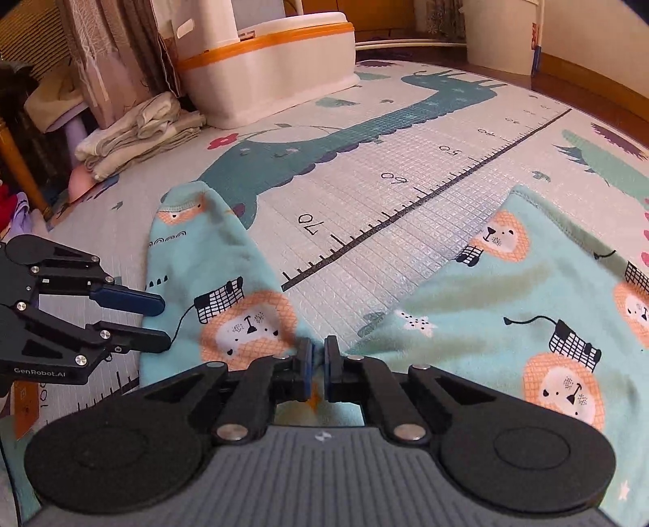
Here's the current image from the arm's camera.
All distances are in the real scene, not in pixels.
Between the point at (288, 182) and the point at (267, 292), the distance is 6.6 inches.
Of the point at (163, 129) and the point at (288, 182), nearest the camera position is the point at (288, 182).
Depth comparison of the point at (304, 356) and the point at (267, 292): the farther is the point at (267, 292).
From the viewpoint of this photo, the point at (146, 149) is 19.0 inches away.
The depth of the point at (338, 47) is 20.3 inches.
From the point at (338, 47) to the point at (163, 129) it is 15.7 inches.
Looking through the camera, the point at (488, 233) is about 7.5 inches away.
